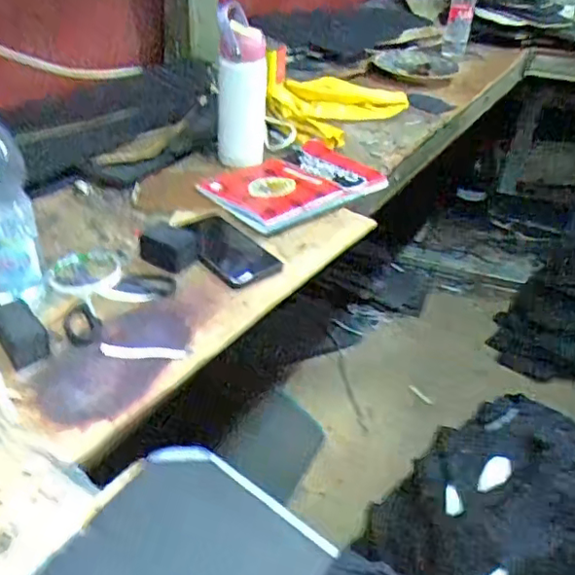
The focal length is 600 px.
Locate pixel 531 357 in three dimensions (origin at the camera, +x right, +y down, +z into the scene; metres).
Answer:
(0.703, 0.201, 1.732)

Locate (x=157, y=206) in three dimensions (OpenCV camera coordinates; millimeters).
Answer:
(-189, -117, 872)

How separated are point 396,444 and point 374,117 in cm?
83.4

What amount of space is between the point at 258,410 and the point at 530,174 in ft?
4.54

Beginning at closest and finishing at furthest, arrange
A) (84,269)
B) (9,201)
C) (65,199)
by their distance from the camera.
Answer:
(9,201), (84,269), (65,199)

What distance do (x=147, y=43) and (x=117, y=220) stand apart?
510 millimetres

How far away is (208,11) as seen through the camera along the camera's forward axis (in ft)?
3.61

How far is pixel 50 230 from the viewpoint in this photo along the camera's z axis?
79.8 centimetres

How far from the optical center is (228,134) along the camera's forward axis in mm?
1038

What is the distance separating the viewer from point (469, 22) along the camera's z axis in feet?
5.01

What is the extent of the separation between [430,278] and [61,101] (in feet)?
4.53

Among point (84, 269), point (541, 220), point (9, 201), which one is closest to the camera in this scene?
point (9, 201)

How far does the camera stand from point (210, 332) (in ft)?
2.16

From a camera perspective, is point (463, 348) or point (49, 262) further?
point (463, 348)

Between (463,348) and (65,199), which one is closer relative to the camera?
(65,199)

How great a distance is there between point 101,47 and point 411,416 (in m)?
1.18

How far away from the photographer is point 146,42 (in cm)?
115.8

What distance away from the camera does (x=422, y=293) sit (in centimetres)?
196.1

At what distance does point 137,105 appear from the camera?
1.02 metres

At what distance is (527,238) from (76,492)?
2.05 metres

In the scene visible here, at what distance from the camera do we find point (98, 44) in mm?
1188

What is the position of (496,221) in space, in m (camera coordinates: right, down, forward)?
(0.769, -0.244, 2.197)

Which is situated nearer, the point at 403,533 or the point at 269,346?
the point at 403,533
